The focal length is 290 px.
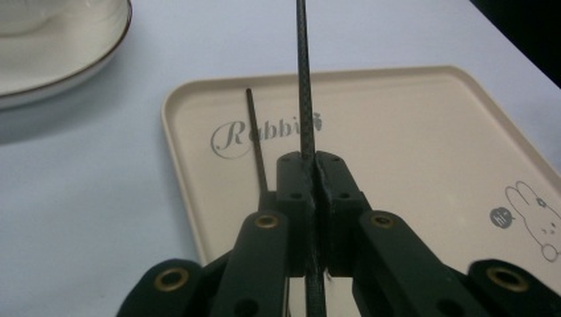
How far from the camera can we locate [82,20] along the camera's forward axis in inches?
8.57

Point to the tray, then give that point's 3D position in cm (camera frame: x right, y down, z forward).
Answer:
[409, 132], at (12.9, -2.5, 28.3)

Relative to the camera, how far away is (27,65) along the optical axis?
0.189 m

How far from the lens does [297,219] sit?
0.079 meters

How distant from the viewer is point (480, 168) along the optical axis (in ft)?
0.953

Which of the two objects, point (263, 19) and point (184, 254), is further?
point (263, 19)

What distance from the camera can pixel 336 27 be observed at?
13.61 inches

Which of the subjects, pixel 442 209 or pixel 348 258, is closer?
pixel 348 258

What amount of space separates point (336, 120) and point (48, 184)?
21.3 centimetres

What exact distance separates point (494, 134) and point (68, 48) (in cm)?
42.5

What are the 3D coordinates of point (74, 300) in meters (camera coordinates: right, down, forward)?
(-0.100, 0.070, 0.140)

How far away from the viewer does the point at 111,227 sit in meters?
0.161

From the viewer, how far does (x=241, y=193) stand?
19.4cm

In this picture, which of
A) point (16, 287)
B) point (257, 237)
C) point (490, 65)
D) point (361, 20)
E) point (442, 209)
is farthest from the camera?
point (490, 65)

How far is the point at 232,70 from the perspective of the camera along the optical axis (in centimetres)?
25.3

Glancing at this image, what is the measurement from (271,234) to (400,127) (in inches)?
9.91

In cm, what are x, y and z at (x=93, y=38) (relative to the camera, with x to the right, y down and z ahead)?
(-13.8, -8.9, 21.1)

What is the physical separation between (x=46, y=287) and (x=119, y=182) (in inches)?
2.45
